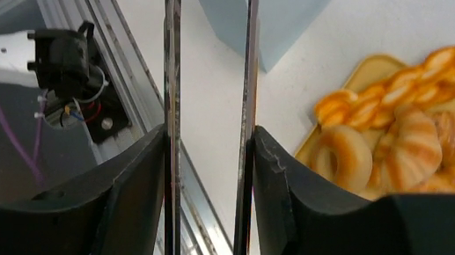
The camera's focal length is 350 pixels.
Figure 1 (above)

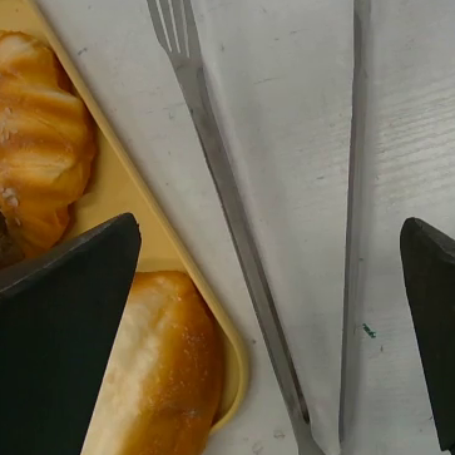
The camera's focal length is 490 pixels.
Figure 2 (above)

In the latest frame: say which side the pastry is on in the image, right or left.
Left.
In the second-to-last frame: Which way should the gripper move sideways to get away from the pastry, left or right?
Left.
